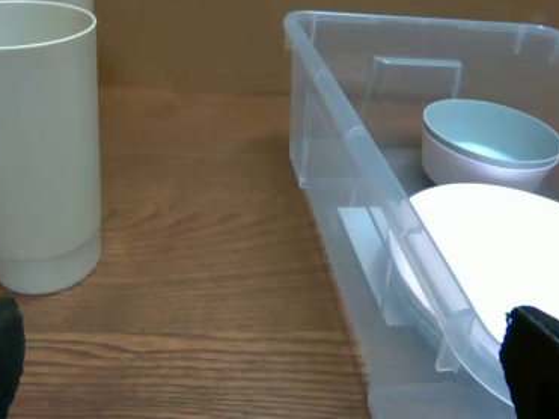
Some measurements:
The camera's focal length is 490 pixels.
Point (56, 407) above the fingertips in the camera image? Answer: no
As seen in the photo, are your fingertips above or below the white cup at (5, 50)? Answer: below
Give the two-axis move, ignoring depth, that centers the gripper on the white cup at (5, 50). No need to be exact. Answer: left by 119 mm / up by 15 mm
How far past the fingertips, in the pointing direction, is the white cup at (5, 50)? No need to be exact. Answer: 148 mm
